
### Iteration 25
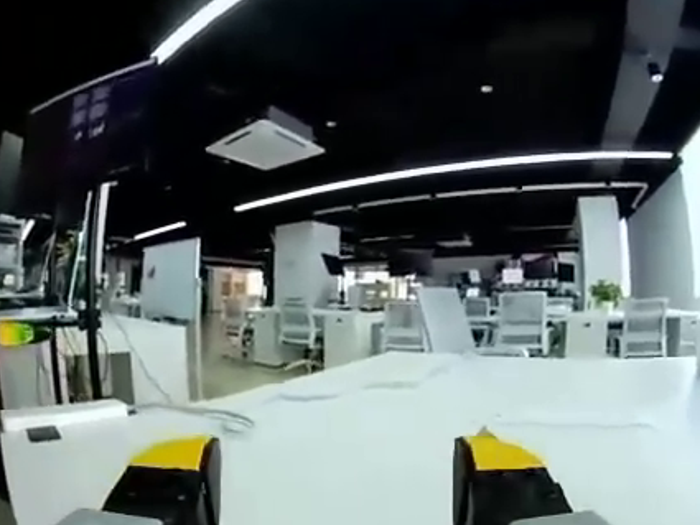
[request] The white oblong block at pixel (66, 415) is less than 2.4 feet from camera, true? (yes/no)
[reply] yes
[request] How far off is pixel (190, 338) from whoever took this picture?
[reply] Close to 7.3 feet.

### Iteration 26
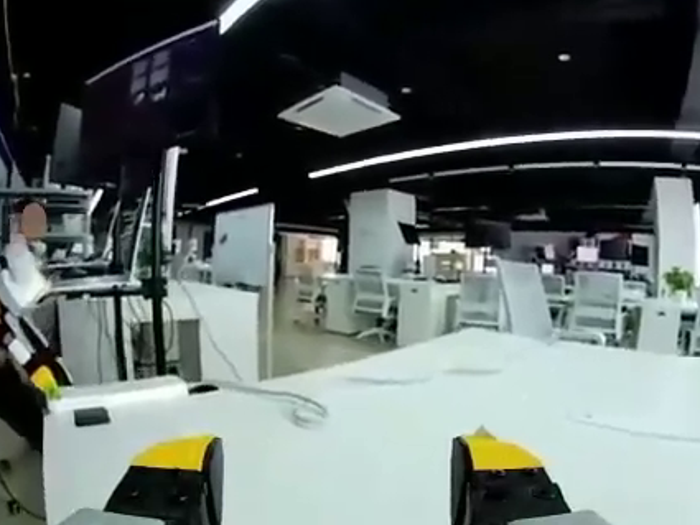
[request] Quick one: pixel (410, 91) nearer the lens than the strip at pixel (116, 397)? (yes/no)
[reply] no
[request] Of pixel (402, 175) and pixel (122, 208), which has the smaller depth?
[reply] I'd say pixel (122, 208).

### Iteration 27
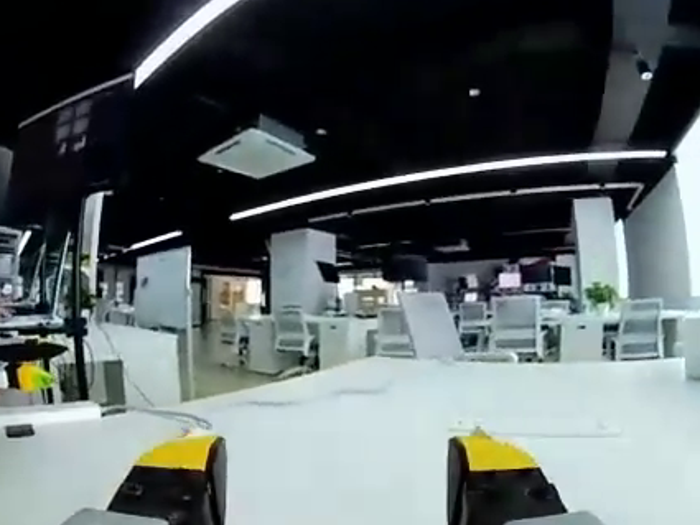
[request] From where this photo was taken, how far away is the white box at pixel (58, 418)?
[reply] Around 1.2 feet.
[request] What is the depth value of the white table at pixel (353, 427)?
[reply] Looks like 1.7 feet.
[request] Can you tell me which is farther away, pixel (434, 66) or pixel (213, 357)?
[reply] Pixel (213, 357) is the farther one.
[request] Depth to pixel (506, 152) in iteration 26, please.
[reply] Approximately 13.9 feet.
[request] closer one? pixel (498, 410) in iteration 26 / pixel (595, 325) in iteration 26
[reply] Should be pixel (498, 410) in iteration 26.
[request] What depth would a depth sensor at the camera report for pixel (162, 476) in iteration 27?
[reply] 0.2 feet.
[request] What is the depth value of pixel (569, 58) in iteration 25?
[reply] The camera is 6.5 feet from pixel (569, 58) in iteration 25.
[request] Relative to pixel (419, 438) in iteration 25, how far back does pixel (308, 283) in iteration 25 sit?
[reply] 14.1 feet.
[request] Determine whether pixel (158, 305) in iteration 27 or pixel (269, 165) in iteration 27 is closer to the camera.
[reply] Pretty sure it's pixel (158, 305) in iteration 27.
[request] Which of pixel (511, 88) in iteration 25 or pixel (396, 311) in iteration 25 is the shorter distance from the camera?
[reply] Pixel (511, 88) in iteration 25, by the look of it.
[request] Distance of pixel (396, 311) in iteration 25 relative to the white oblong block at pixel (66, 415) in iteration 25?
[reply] Roughly 12.1 feet.
